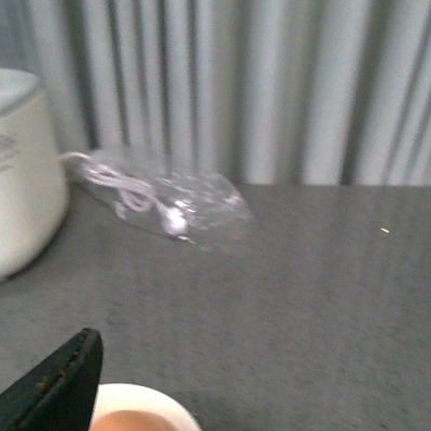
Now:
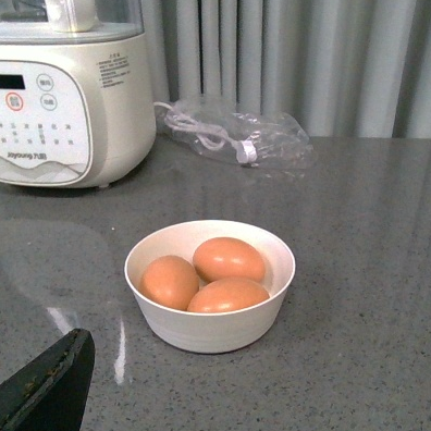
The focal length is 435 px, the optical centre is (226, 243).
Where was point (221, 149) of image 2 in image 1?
[147, 213]
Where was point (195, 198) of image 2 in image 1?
[110, 295]
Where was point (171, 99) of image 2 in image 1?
[89, 144]
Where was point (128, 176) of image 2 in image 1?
[32, 263]
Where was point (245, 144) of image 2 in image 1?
[173, 214]
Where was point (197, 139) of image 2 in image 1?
[120, 198]
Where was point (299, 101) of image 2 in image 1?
[238, 145]
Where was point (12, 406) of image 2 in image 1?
on the gripper
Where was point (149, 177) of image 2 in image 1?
[58, 259]
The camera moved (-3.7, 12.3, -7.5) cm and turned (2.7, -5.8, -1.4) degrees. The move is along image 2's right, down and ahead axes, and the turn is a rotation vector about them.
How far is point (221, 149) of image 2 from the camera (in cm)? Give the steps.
Match in image 1: (147, 213)
Lens distortion: small
Corrected for the turn = (147, 213) rotated by (-2.7, 5.8, 1.4) degrees = (192, 232)
Parallax in y = 232 - 149 = 83 px
Pixels from centre = 232 - 243 = -11 px
Depth = (focal length · move down - pixels from centre · move ahead) / parallax = (435 · 12.3 - (-11) · (-7.5)) / 83 = (5350.5 - 82.5) / 83 = 5268 / 83 = 63.5 cm
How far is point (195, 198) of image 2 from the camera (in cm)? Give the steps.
Match in image 1: (110, 295)
Lens distortion: small
Corrected for the turn = (110, 295) rotated by (-2.7, 5.8, 1.4) degrees = (154, 312)
Parallax in y = 312 - 198 = 114 px
Pixels from centre = 312 - 243 = 69 px
Depth = (focal length · move down - pixels from centre · move ahead) / parallax = (435 · 12.3 - 69 · (-7.5)) / 114 = (5350.5 - (-517.5)) / 114 = 5868 / 114 = 51.5 cm
